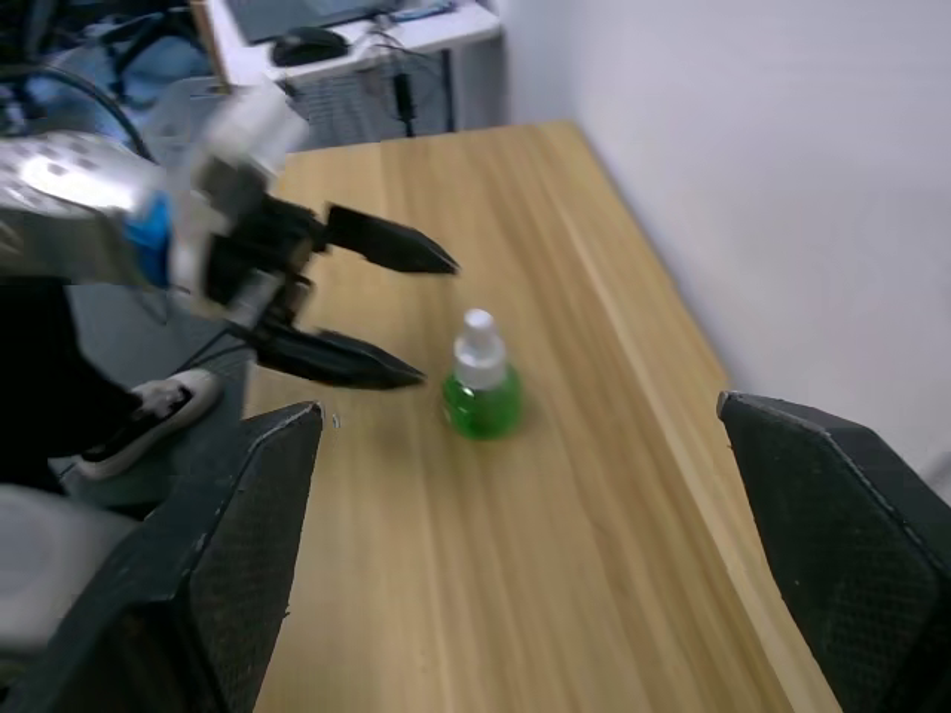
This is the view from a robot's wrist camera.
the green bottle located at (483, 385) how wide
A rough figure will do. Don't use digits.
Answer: four centimetres
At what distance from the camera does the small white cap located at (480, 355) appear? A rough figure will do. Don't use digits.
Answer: thirty centimetres
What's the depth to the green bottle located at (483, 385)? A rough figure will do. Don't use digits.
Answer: thirty-one centimetres
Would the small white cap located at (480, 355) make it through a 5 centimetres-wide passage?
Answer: yes
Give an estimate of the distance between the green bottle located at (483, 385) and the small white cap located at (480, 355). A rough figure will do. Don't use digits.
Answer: two centimetres
